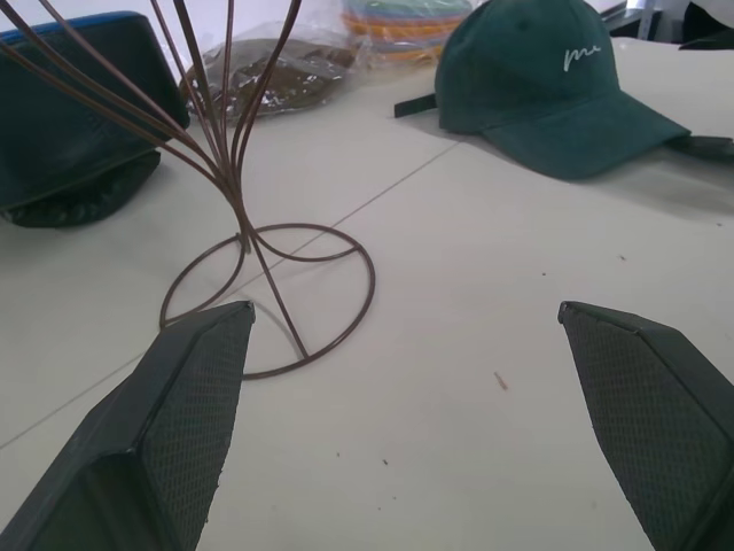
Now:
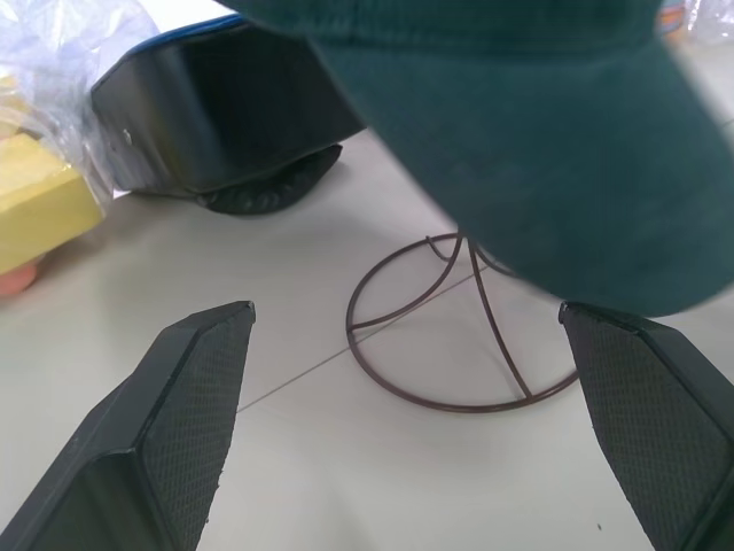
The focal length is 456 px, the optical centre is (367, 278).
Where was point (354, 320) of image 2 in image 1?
[167, 316]
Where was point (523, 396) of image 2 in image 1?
[302, 357]
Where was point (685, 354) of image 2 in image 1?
on the gripper
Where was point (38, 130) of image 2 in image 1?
out of view
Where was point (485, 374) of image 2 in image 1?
[275, 345]
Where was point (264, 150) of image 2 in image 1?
[64, 165]
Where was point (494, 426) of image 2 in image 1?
[278, 385]
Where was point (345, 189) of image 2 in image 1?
[165, 194]
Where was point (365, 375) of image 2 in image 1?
hidden
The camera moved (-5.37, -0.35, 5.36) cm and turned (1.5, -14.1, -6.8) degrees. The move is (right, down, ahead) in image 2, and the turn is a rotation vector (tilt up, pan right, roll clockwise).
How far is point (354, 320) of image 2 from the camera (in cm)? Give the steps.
In image 1: (167, 316)
Lens distortion: small
With the camera's turn undone = (167, 316) rotated by (-1.5, 14.1, 6.8) degrees = (286, 309)
Disparity in x = 286 − 354 = -68 px
Pixels from centre = 286 − 367 = -81 px
Depth = (focal length × move right − pixels from centre × move ahead) ÷ disparity = (456 × (-5.37) − (-81) × 5.36) ÷ (-68) = (-2448.72 − (-434.16)) ÷ (-68) = -2014.56 ÷ (-68) = 29.6 cm
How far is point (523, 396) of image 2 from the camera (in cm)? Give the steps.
In image 1: (302, 357)
Lens distortion: small
With the camera's turn undone = (302, 357) rotated by (-1.5, 14.1, 6.8) degrees = (405, 367)
Disparity in x = 405 − 523 = -118 px
Pixels from centre = 405 − 367 = 38 px
Depth = (focal length × move right − pixels from centre × move ahead) ÷ disparity = (456 × (-5.37) − 38 × 5.36) ÷ (-118) = (-2448.72 − 203.68) ÷ (-118) = -2652.4 ÷ (-118) = 22.5 cm
